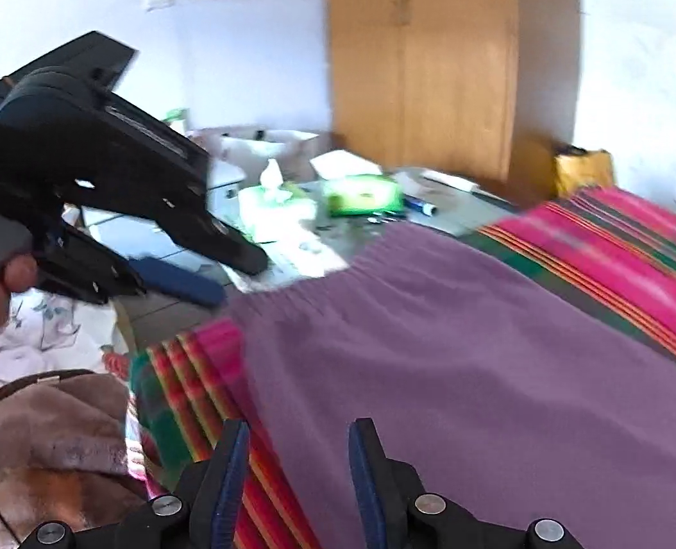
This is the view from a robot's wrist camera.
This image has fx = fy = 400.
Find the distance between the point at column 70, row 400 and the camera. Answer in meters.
Around 0.457m.

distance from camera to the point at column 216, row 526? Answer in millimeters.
Around 67mm.

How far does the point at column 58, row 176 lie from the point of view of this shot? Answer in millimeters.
Around 118mm.

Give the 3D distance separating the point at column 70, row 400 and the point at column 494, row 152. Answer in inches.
Around 45.5in.

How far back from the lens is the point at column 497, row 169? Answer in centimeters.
Around 105.8cm.

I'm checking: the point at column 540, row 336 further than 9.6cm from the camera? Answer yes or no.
Yes.

